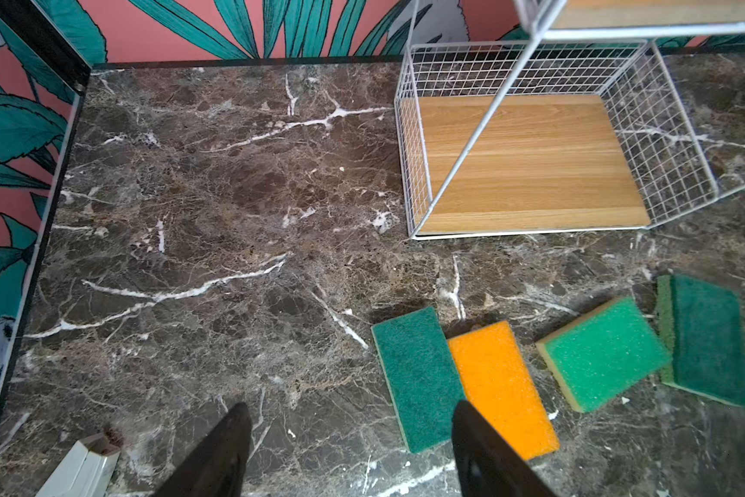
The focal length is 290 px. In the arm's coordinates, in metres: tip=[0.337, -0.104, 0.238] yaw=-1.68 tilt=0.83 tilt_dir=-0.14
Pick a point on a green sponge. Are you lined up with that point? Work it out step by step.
Green sponge: pixel (413, 350)
Where the gripper would land if lowered straight down: (339, 384)
Offset right in the picture ≈ 0.076 m
Offset up in the picture ≈ 0.030 m
Picture right, in the arm's axes = (cos(yaw), sin(yaw)) = (cos(-1.68), sin(-1.68)) = (-0.109, -0.994)
Picture up, in the arm's axes = (-sin(yaw), cos(yaw)) = (0.994, -0.109)
Move = offset right · picture right + offset up · picture up = 0.076 · (-0.109, -0.994) + 0.030 · (0.994, -0.109) = (0.022, -0.079) m
New position = tip + move = (0.337, -0.104) + (0.022, -0.079) = (0.359, -0.183) m
Length of the move = √(0.022² + (-0.079)²) = 0.082 m
Lined up (within 0.02 m)? 0.082 ≥ 0.02, so no
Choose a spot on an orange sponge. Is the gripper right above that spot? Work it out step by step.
Orange sponge: pixel (497, 383)
Where the gripper would land if lowered straight down: (339, 384)
Offset right in the picture ≈ 0.159 m
Offset up in the picture ≈ 0.001 m
Picture right, in the arm's axes = (cos(yaw), sin(yaw)) = (cos(-1.68), sin(-1.68)) = (-0.109, -0.994)
Picture up, in the arm's axes = (-sin(yaw), cos(yaw)) = (0.994, -0.109)
Move = offset right · picture right + offset up · picture up = 0.159 · (-0.109, -0.994) + 0.001 · (0.994, -0.109) = (-0.016, -0.158) m
New position = tip + move = (0.337, -0.104) + (-0.016, -0.158) = (0.321, -0.262) m
Length of the move = √((-0.016)² + (-0.158)²) = 0.159 m
Lined up (within 0.02 m)? 0.159 ≥ 0.02, so no
